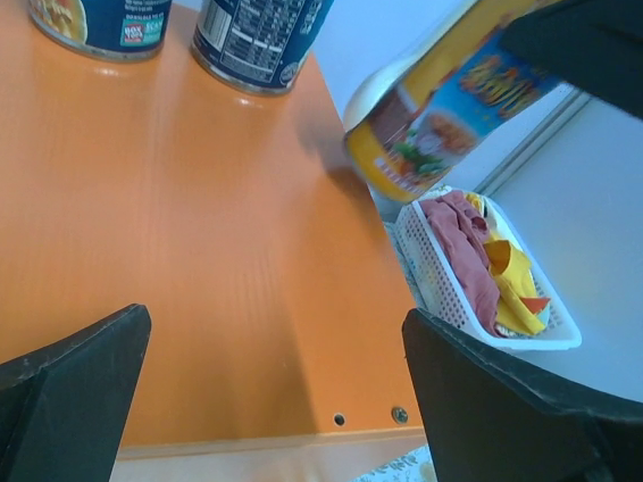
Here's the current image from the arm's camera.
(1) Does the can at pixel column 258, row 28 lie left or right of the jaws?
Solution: left
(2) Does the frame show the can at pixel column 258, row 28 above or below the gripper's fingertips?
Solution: above
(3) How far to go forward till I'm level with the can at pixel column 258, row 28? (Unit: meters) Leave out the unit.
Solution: 0.208
